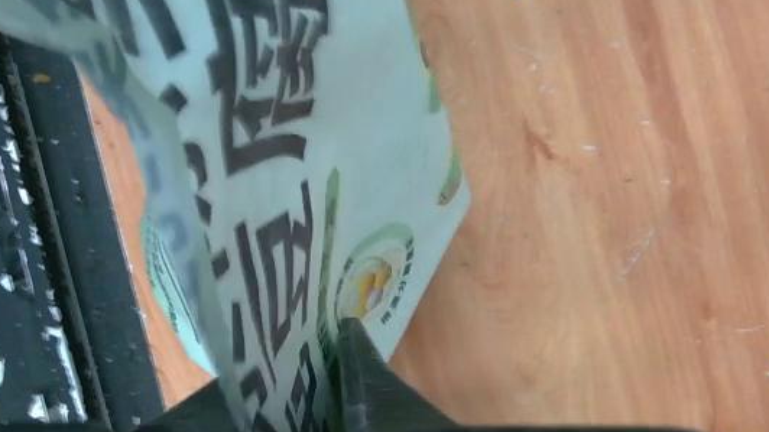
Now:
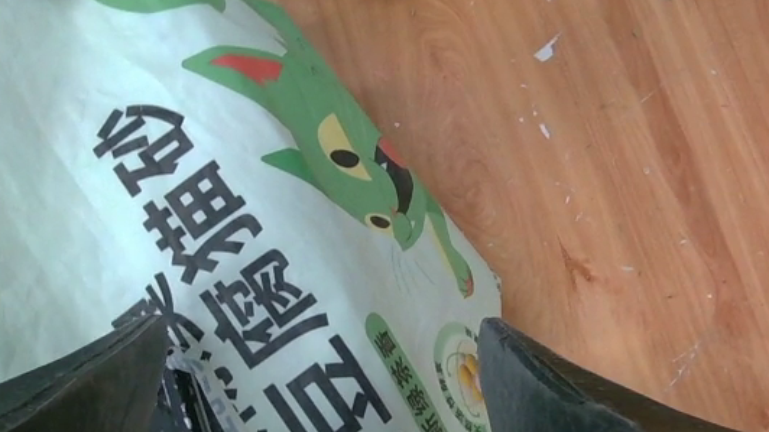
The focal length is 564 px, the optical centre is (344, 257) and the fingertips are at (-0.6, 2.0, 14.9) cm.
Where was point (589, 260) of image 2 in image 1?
[550, 136]
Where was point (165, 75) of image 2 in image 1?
out of view
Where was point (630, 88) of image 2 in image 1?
out of view
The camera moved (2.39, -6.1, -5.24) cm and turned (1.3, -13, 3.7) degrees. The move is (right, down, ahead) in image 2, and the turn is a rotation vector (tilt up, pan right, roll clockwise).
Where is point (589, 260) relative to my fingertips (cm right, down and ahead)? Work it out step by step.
Same point in image 1: (550, 136)
Lens distortion: small
With the camera's turn undone = (550, 136) rotated by (-1.3, 13, -3.7) degrees = (700, 117)
Parallax in y = 117 − 260 = -143 px
Pixels from centre = 117 − 257 = -140 px
Depth = (focal length × move down − pixels from centre × move ahead) / parallax = (564 × (-6.1) − (-140) × (-5.24)) / (-143) = (-3440.4 − 733.6) / (-143) = -4174 / (-143) = 29.2 cm
Right of the camera = (x − centre x) × depth / focal length = (589 − 344) × 29.2 / 564 = 12.7 cm
Down from the camera = (y − centre y) × depth / focal length = (260 − 257) × 29.2 / 564 = 0.2 cm
From the fingertips = (right, down, depth) − fingertips = (12.7, 0.2, 29.2) − (-0.6, 2.0, 14.9) = (13.3, -1.8, 14.3) cm
If I closed now, would that point be between the fingertips? no
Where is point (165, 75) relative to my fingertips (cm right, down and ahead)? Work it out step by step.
Same point in image 1: out of view, so can't triangulate
Depth by eye ≈ 16.8 cm
Right of the camera = (x − centre x) × depth / focal length = (165 − 344) × 16.8 / 564 = -5.3 cm
Down from the camera = (y − centre y) × depth / focal length = (75 − 257) × 16.8 / 564 = -5.4 cm
From the fingertips = (right, down, depth) − fingertips = (-5.3, -5.4, 16.8) − (-0.6, 2.0, 14.9) = (-4.7, -7.4, 1.9) cm
If I closed now, would that point be between the fingertips? no
